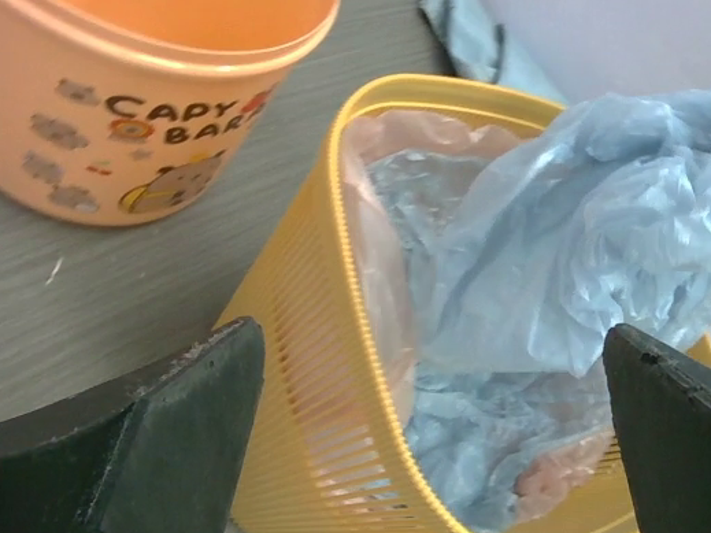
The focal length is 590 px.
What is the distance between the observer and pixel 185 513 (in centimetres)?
10.8

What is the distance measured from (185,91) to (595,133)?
231 mm

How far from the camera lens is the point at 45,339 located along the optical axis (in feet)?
1.525

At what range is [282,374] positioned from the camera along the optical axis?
1.050 feet

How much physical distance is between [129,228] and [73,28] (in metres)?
0.244

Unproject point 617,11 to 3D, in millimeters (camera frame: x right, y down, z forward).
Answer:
(357, -349, 757)

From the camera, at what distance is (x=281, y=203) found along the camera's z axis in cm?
60.8

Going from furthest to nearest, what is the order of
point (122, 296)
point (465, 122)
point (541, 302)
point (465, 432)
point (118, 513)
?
point (122, 296)
point (465, 432)
point (465, 122)
point (541, 302)
point (118, 513)

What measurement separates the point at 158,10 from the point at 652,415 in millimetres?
548

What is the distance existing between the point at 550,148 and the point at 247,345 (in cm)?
15.7

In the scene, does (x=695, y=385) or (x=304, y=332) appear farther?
(x=304, y=332)

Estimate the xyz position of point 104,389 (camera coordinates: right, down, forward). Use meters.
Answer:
(-0.039, 0.019, 0.100)

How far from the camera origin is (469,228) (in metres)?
0.265

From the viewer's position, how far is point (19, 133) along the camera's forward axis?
1.301ft

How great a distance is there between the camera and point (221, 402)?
12.3 centimetres

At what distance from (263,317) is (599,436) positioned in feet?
0.734

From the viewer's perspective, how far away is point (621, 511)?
295 mm

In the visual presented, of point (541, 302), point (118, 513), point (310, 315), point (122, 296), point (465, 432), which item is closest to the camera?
point (118, 513)

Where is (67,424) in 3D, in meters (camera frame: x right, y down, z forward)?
(-0.037, 0.021, 0.084)

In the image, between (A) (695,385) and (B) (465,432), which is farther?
(B) (465,432)

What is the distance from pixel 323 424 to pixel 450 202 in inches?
7.66

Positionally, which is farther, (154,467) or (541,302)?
(541,302)

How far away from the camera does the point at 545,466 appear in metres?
0.364
